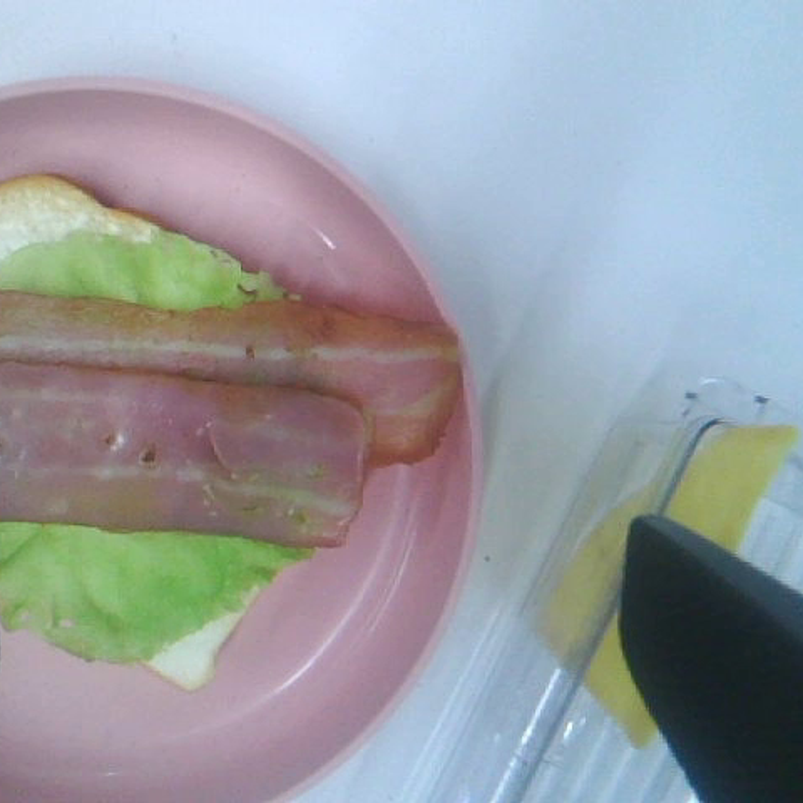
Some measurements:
How far does the TCP still need to travel forward to reach the level of the plate seen at [335, 639]?
around 108 millimeters

Calculate the gripper-frame translation, excluding approach, that aligns the gripper with the plate seen at [335, 639].
right: 14 millimeters, down: 96 millimeters

Is the separation between the bread slice seen at [25, 209] and the tool tip below 80 millimeters?
no

Where is the lettuce seen at [107, 594] left-right relative to the gripper fingers, and how far?
left: 49 millimeters

What's the depth of the lettuce seen at [107, 594] in this frame?
around 228 millimeters

What vertical offset, in the gripper frame, lies between the lettuce seen at [107, 594] and the gripper's approach axis?
down: 66 millimeters

